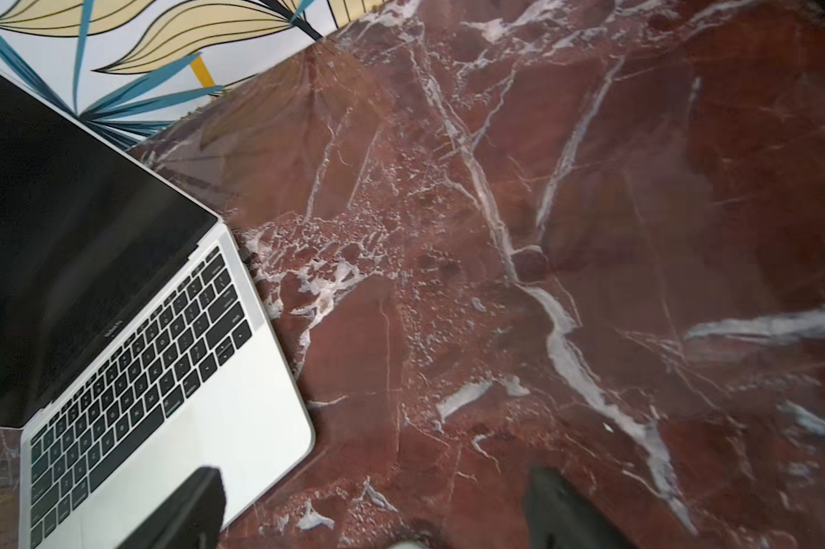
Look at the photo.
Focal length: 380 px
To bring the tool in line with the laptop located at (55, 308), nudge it left.
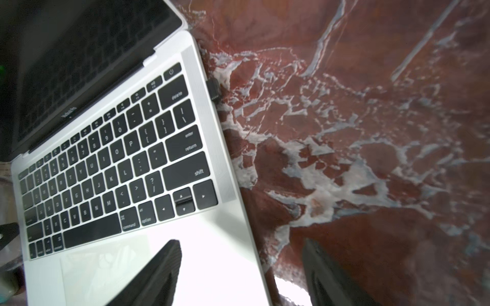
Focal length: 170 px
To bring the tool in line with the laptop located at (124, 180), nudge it left.
